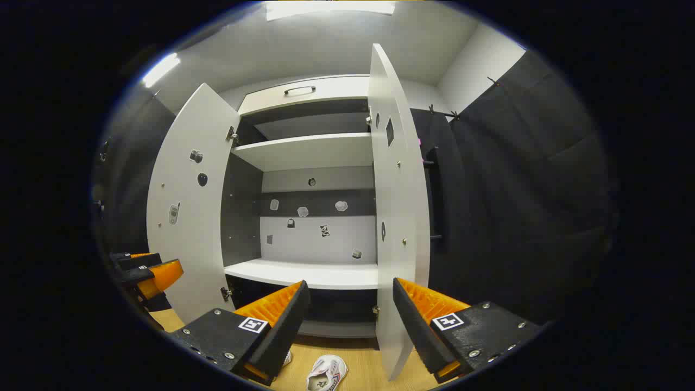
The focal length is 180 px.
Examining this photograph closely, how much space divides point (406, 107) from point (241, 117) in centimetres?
60.4

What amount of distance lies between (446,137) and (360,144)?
700 millimetres

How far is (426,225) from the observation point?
0.15 metres

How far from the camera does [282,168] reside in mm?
717

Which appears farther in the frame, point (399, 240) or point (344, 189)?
point (344, 189)

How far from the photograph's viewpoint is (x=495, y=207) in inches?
24.77

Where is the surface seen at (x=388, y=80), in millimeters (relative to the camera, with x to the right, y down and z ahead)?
(60, -204, 196)

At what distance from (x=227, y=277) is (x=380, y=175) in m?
0.58

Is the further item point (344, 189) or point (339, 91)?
point (344, 189)

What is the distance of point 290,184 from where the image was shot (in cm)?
74.4

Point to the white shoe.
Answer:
[326, 373]

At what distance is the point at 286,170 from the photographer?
0.76 meters

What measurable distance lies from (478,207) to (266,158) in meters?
1.05

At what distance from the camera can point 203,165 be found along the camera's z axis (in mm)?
347

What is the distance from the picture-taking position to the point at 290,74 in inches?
58.09

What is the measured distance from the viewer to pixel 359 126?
66.1 centimetres

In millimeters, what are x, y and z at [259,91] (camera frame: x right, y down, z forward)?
(-359, -495, 497)

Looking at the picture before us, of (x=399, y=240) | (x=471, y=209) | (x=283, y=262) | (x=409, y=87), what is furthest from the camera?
(x=409, y=87)
